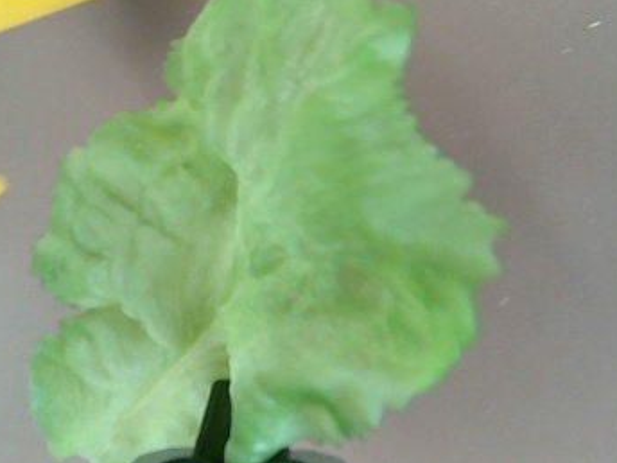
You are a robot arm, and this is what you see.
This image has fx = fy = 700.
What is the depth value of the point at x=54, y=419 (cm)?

20.2 centimeters

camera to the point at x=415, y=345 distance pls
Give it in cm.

16.0 centimeters

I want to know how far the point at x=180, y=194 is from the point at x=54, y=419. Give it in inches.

3.1 inches

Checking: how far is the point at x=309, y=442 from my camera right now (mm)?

168 millimeters

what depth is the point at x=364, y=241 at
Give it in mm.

159 millimeters

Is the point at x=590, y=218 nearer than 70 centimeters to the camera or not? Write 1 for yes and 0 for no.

1

